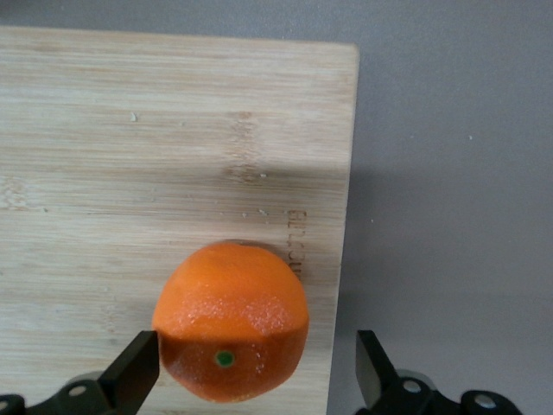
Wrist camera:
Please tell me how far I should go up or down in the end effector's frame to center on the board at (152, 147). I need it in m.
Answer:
up: 0.09 m
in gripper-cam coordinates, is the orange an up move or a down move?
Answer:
up
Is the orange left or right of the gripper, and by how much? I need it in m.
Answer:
left: 0.01 m
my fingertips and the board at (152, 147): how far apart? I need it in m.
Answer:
approx. 0.11 m
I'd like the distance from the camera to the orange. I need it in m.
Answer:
approx. 0.14 m
